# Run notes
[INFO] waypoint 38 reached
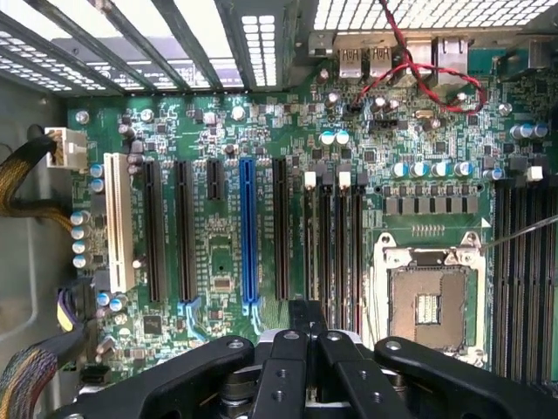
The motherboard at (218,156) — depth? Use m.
0.221 metres
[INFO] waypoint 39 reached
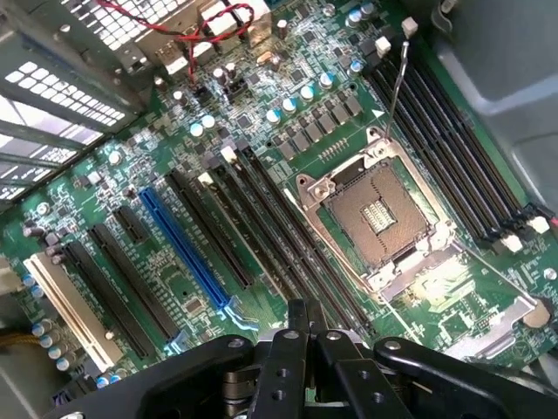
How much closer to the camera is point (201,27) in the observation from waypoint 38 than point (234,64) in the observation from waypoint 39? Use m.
0.089 metres
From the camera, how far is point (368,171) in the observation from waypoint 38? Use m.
0.220 metres
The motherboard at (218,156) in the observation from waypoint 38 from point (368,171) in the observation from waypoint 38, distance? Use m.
0.097 metres
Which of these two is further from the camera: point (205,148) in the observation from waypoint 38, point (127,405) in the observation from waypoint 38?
Point (205,148) in the observation from waypoint 38
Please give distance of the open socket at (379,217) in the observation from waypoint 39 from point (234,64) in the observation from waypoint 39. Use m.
0.138 metres
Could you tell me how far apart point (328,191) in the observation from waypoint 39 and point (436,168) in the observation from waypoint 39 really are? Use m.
0.073 metres
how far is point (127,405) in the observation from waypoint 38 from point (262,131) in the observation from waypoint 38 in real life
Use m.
0.175 metres
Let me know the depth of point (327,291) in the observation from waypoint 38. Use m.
0.223 metres
